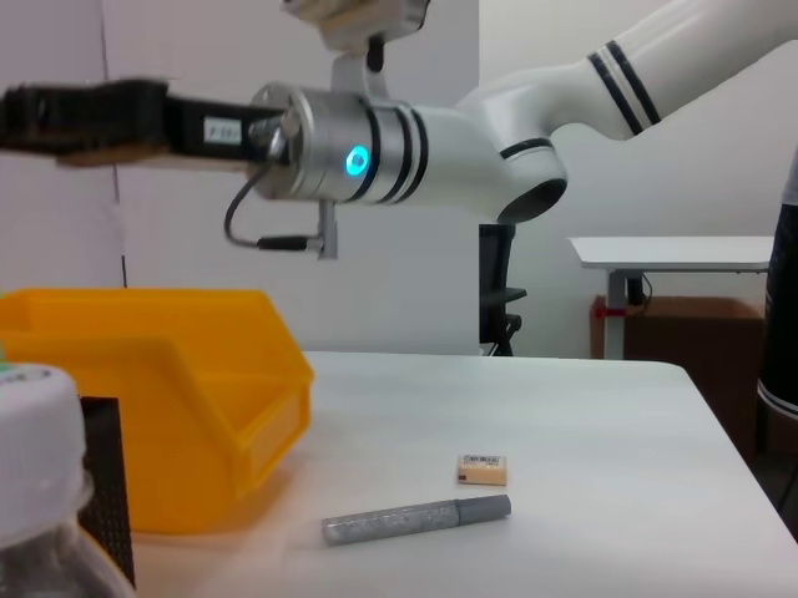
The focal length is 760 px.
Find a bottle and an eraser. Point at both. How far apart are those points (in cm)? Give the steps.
Bottle: at (51, 560), depth ≈ 11.1 cm
Eraser: at (483, 470), depth ≈ 48.6 cm
Offset in the image plane ≈ 12.9 cm
Depth offset = 48.6 - 11.1 = 37.5 cm
Total distance = sqrt(offset in the image plane^2 + depth offset^2) = sqrt(12.9^2 + 37.5^2) = 39.7 cm
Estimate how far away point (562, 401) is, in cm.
64.2
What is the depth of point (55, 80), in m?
0.738
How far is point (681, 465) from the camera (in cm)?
51.4
